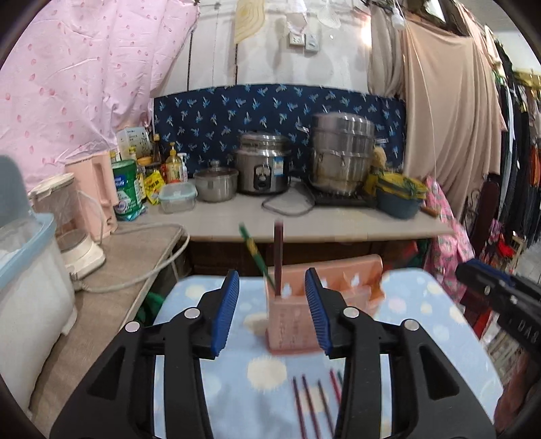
Operator: Camera-to-surface at column 357, row 83 range? Reply in plain English.
Robot: The depth is 100.2 cm.
Operator: Camera-to-surface at column 413, row 89 range? Reply in plain English.
Robot: The depth is 78.0 cm.
Operator: Camera-to-surface at column 408, row 199 range? Reply in plain English.
Robot: The depth is 65.7 cm.
Operator: Camera-to-surface at column 282, row 186 range? Reply in plain English.
Robot: The depth is 89.5 cm.
Operator: Camera-to-surface at column 340, row 82 range? Reply in plain English.
Robot: The depth is 99.7 cm.
Operator: Camera-to-surface at column 171, row 148 range? Reply in plain English.
Robot: The depth is 85.7 cm.
